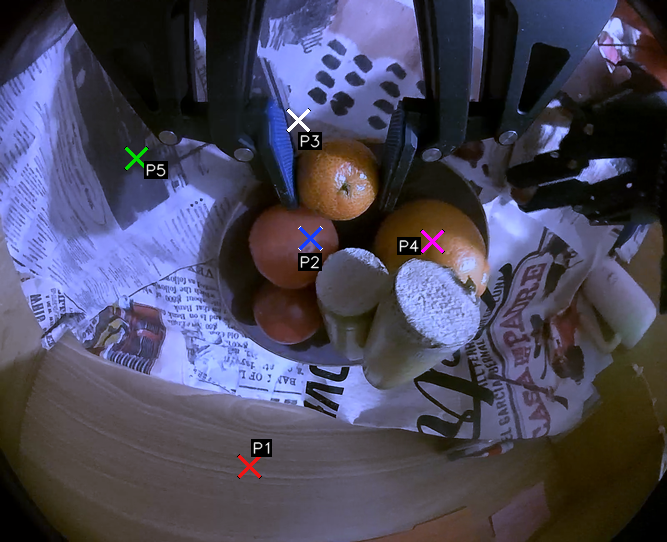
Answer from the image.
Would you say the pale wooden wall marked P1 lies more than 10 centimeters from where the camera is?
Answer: yes
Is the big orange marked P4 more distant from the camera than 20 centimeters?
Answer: no
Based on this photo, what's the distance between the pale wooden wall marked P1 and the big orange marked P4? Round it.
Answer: about 25 centimeters
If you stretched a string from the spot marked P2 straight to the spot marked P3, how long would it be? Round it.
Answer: about 7 centimeters
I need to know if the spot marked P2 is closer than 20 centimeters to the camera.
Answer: yes
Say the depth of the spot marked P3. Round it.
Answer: about 12 centimeters
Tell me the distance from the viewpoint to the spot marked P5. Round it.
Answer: about 11 centimeters
